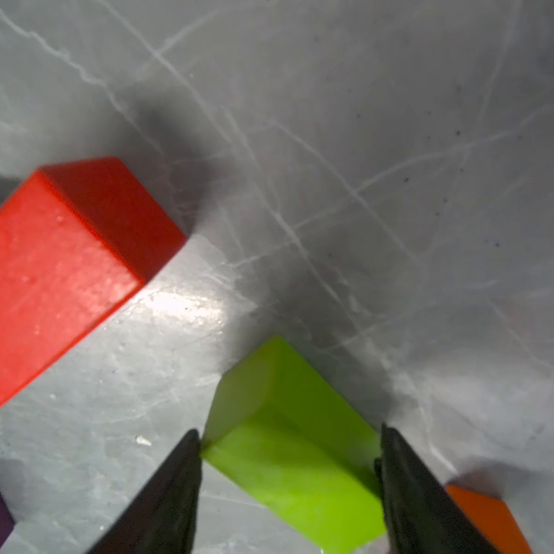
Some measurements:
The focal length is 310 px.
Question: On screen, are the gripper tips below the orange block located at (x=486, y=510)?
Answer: No.

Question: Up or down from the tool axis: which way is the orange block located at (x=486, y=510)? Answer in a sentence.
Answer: In the gripper frame, the vertical direction toward the orange block located at (x=486, y=510) is down.

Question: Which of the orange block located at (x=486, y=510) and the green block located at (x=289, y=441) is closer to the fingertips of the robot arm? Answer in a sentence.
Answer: Between the green block located at (x=289, y=441) and the orange block located at (x=486, y=510), the end-of-arm tool is nearest to the green block.

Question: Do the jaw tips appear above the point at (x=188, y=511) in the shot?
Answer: Yes.

